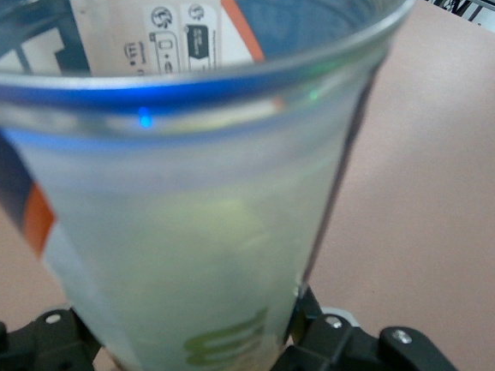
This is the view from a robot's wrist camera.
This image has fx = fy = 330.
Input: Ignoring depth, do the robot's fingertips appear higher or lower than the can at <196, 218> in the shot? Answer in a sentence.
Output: The robot's fingertips are lower in the shot.
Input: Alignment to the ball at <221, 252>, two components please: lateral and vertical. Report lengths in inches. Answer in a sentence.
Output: The gripper is lined up with the ball at <221, 252> once it moves 0.4 inches to the right and 1.8 inches up.
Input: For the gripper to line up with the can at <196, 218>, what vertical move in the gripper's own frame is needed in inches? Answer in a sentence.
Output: The gripper's vertical error to the can at <196, 218>, expressed in its own frame, is 2.2 inches up.
